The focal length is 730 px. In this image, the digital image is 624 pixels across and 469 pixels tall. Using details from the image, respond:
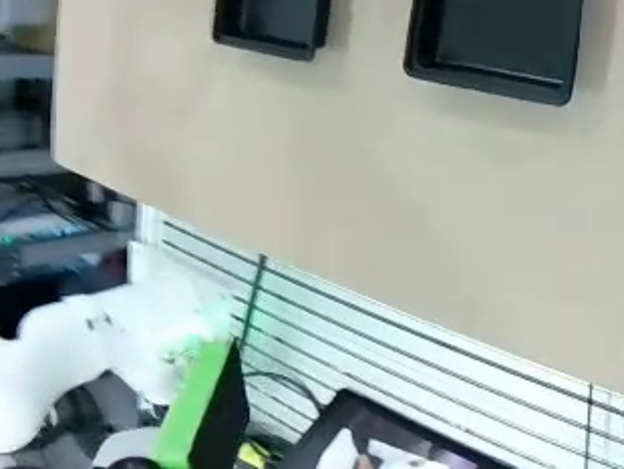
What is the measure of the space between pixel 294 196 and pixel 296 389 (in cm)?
34.8

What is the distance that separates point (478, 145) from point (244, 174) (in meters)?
0.27

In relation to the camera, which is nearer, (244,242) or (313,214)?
(313,214)

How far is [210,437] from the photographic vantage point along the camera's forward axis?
0.403 ft

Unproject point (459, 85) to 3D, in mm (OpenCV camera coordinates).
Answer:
(106, -107, 504)

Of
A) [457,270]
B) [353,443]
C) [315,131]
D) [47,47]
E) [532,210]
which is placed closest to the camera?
[532,210]

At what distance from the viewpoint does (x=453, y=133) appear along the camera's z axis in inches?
21.77

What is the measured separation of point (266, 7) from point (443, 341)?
1.283 feet

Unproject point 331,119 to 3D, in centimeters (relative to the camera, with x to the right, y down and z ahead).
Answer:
(1.6, -10.2, 63.6)

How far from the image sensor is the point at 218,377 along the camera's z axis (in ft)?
0.42

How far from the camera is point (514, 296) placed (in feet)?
1.77

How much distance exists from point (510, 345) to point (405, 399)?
28.5cm

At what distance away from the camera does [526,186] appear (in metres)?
0.52

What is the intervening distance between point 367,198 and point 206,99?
0.23 meters

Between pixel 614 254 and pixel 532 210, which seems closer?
pixel 614 254

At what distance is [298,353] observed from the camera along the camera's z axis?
0.92 meters

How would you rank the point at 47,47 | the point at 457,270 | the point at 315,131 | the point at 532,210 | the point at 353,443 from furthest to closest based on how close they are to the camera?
the point at 47,47 → the point at 353,443 → the point at 315,131 → the point at 457,270 → the point at 532,210

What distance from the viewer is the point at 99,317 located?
0.94 m

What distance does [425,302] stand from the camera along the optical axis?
23.60 inches

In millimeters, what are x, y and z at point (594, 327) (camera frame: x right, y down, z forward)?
(205, 71, 498)

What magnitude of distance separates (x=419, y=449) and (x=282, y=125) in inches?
15.17

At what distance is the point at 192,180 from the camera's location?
0.79m

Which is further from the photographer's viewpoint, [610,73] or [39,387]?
[39,387]
